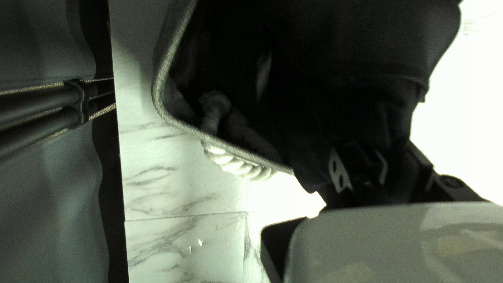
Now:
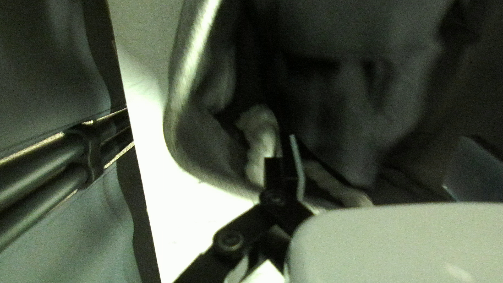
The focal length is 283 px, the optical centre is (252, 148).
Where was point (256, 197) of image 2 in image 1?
[205, 136]
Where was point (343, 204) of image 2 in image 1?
[263, 150]
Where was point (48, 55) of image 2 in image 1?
[61, 24]
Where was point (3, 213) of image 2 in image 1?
[31, 122]
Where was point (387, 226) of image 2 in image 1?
on the gripper
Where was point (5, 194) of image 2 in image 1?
[34, 109]
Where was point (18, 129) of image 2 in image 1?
[44, 69]
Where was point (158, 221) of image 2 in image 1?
[126, 166]
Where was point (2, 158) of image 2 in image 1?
[32, 86]
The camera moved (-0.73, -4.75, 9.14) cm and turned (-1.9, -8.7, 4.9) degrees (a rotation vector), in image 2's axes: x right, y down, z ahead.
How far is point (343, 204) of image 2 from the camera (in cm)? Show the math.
Same point in image 1: (263, 150)
Lens distortion: small
Without the rotation = (263, 150) rotated by (1.9, 8.7, -4.9) degrees = (306, 138)
Parallax in y = 138 − 204 = -66 px
Pixels from centre = 138 − 148 = -10 px
Depth = (focal length × move down − pixels from centre × move ahead) / parallax = (283 × (-4.75) − (-10) × 9.14) / (-66) = (-1344.25 − (-91.4)) / (-66) = -1252.85 / (-66) = 19.0 cm
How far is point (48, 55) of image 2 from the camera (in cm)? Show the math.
Same point in image 1: (61, 24)
Lens distortion: small
Without the rotation = (61, 24) rotated by (1.9, 8.7, -4.9) degrees = (107, 38)
Parallax in x = 107 − 48 = 59 px
Pixels from centre = 107 − 252 = -145 px
Depth = (focal length × move right − pixels from centre × move ahead) / parallax = (283 × (-0.73) − (-145) × 9.14) / 59 = (-206.59 − (-1325.3)) / 59 = 1118.71 / 59 = 19.0 cm
